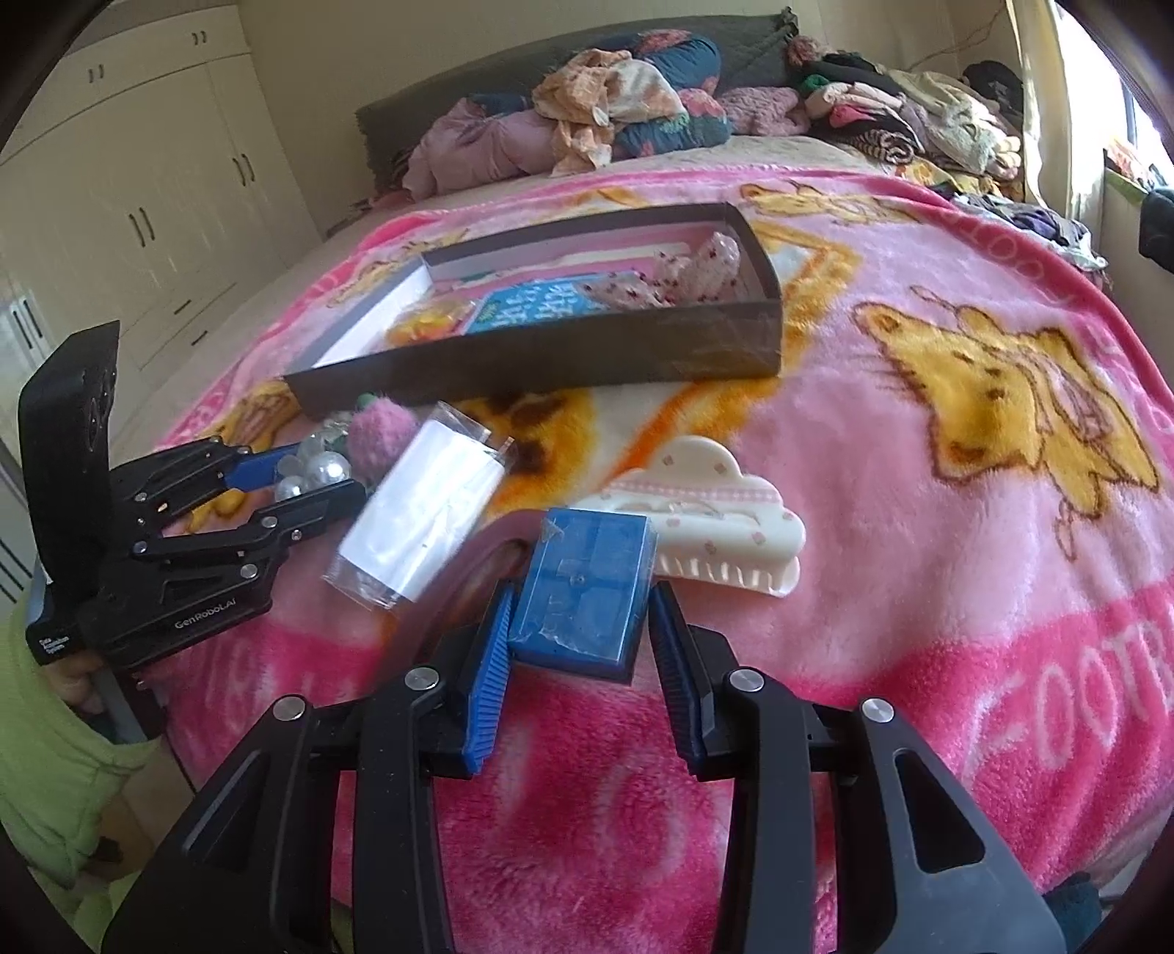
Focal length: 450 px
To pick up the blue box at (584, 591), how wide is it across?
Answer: 3.1 cm
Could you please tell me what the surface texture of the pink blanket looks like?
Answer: Soft and fuzzy, like plush
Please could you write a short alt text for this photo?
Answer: Grippers handling small items on a bed
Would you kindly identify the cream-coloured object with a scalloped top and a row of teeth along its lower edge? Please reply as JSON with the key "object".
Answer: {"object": "hair claw clip"}
